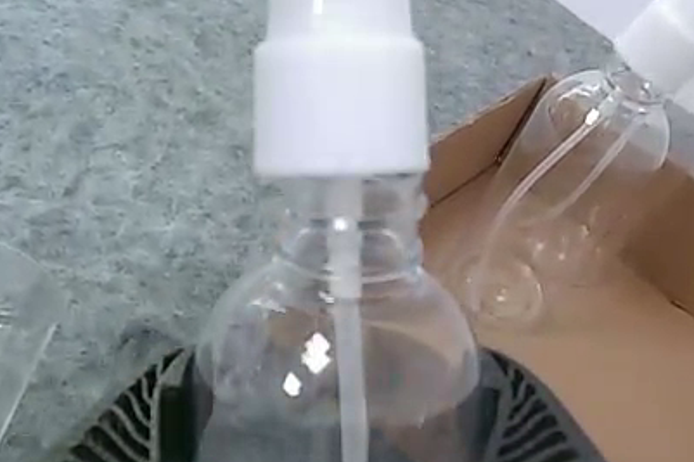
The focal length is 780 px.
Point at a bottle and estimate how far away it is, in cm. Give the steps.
Pixel: (591, 147)
Edge pixels: (545, 94), (665, 156)
Size in the image = √((665 − 545)² + (156 − 94)²) = 135 px
Actual size ≈ 4.1 cm
Distance = focal length × actual size ÷ size in the image = 780 × 4.1 ÷ 135 = 23.7 cm
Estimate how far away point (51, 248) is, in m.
0.253
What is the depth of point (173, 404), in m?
0.116
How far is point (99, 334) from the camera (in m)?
0.239
